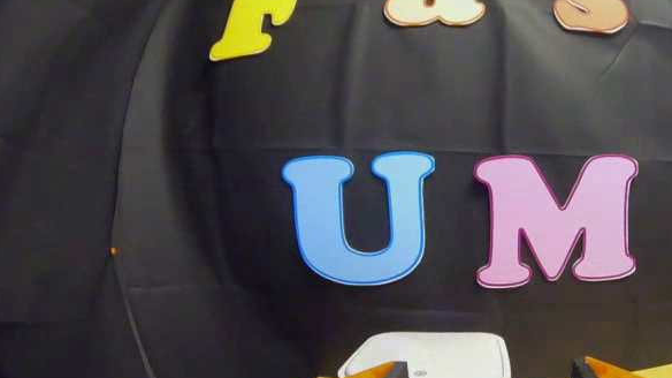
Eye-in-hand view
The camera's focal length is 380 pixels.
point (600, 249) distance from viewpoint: 61 cm
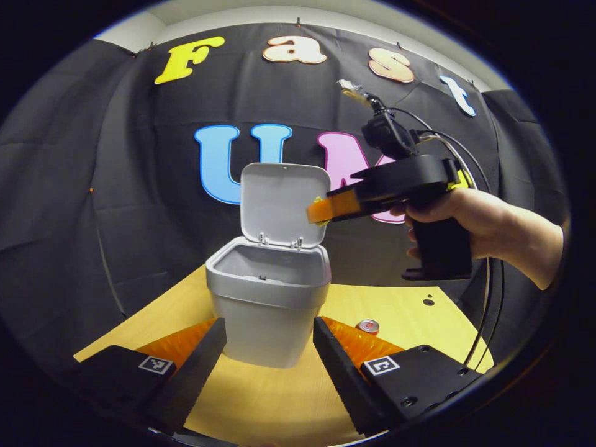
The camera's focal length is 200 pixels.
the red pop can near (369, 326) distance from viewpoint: 40 cm
